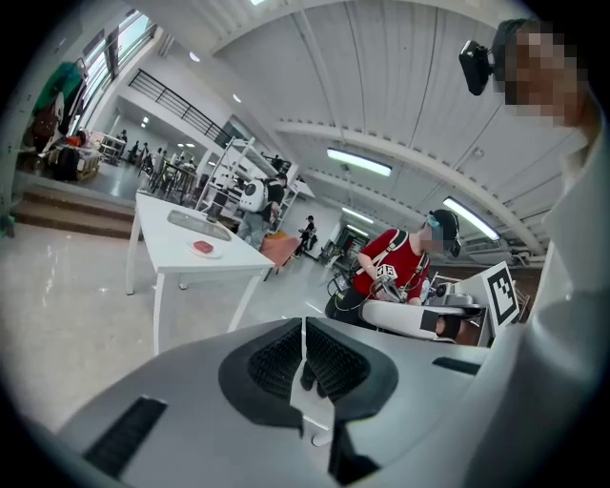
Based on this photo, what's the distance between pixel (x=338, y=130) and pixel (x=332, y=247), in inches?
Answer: 130.2 inches
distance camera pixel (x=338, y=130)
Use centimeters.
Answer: 195.5 centimeters
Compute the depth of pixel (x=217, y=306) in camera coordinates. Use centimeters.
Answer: 117.1 centimeters
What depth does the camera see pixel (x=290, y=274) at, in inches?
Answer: 121.6 inches
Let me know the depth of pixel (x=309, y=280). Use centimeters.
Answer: 326.5 centimeters
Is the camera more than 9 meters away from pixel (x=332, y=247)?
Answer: nope
